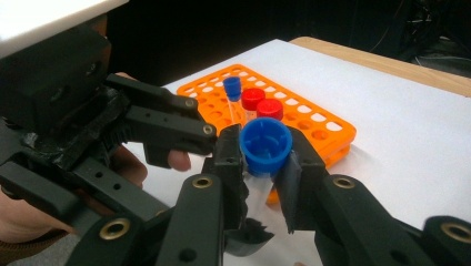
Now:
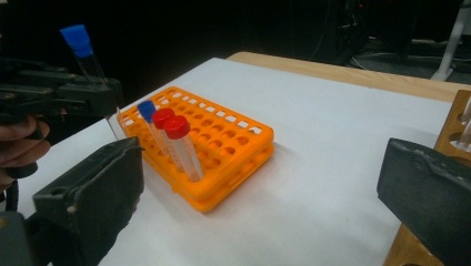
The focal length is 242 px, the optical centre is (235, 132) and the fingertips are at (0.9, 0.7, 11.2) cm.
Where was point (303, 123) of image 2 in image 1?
[381, 126]
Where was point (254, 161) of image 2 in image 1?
[330, 159]
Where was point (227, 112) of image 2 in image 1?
[301, 101]
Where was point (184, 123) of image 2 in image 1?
[280, 109]
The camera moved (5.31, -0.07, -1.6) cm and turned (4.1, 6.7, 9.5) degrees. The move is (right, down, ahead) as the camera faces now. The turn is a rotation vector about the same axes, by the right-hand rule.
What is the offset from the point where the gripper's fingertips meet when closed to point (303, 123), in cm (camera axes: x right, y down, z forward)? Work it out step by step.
In image 1: (381, 126)
Lens distortion: small
Without the rotation = (381, 126) rotated by (-4.1, -6.7, -9.5) degrees = (343, 123)
Shift in x = 343 - 303 = 40 px
Pixels from centre = 343 - 235 = 108 px
Depth = (focal length · move right - pixels from centre · move ahead) / shift = (242 · 5.31 - 108 · (-1.6)) / 40 = (1285.02 - (-172.8)) / 40 = 1457.82 / 40 = 36.4 cm
Right of the camera = (x - centre x) · depth / focal length = (303 - 235) · 36.4 / 242 = 10.2 cm
Down from the camera = (y - centre y) · depth / focal length = (123 - 132) · 36.4 / 242 = -1.4 cm
From the fingertips = (right, down, depth) - fingertips = (10.2, -1.4, 36.4) - (0.9, 0.7, 11.2) = (9.3, -2.1, 25.2) cm
Between the fingers? no
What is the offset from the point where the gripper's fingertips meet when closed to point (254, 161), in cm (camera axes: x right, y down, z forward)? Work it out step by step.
In image 1: (330, 159)
Lens distortion: small
Without the rotation = (330, 159) rotated by (-4.1, -6.7, -9.5) degrees = (304, 162)
Shift in x = 304 - 254 = 50 px
Pixels from centre = 304 - 235 = 69 px
Depth = (focal length · move right - pixels from centre · move ahead) / shift = (242 · 5.31 - 69 · (-1.6)) / 50 = (1285.02 - (-110.4)) / 50 = 1395.42 / 50 = 27.9 cm
Right of the camera = (x - centre x) · depth / focal length = (254 - 235) · 27.9 / 242 = 2.2 cm
Down from the camera = (y - centre y) · depth / focal length = (161 - 132) · 27.9 / 242 = 3.3 cm
From the fingertips = (right, down, depth) - fingertips = (2.2, 3.3, 27.9) - (0.9, 0.7, 11.2) = (1.3, 2.6, 16.7) cm
Between the fingers? no
